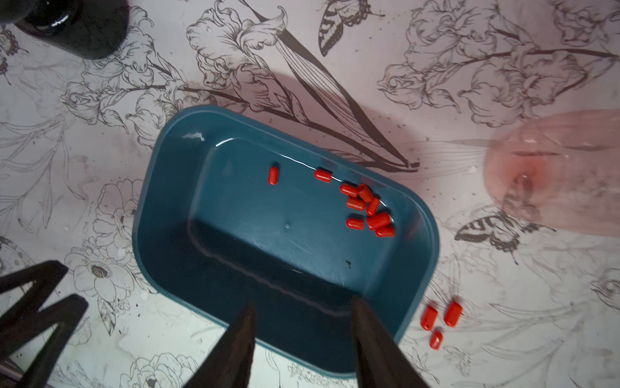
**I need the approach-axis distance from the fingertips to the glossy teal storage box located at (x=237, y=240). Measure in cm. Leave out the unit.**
13.6

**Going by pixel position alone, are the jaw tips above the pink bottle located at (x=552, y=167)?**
no

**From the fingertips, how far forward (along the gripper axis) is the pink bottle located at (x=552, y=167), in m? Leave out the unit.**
0.136

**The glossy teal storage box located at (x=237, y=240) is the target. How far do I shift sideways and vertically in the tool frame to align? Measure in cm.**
left 7.8; down 7.1

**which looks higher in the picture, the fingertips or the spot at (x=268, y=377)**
the fingertips

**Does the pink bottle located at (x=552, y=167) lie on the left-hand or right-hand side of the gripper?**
right

